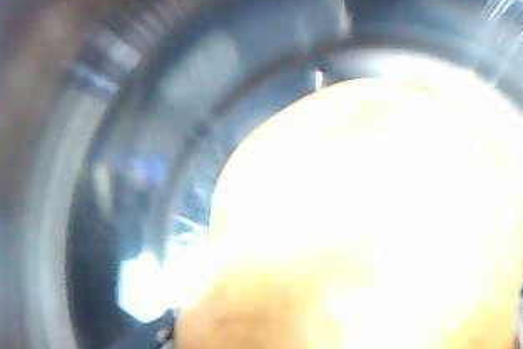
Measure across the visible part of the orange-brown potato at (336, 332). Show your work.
True size ≈ 4.8 cm
Edges: (179, 322), (513, 344)
Apparent size = sqrt((513 - 179)^2 + (344 - 322)^2) = 335 px
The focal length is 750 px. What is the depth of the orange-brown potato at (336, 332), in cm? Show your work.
Distance = focal length * true size / apparent size = 750 * 4.8 / 335 = 10.7 cm
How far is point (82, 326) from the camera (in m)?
0.213
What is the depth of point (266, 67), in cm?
23.1
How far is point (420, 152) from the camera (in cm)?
11.0
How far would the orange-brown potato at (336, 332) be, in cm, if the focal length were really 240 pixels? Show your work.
Distance = focal length * true size / apparent size = 240 * 4.8 / 335 = 3.4 cm
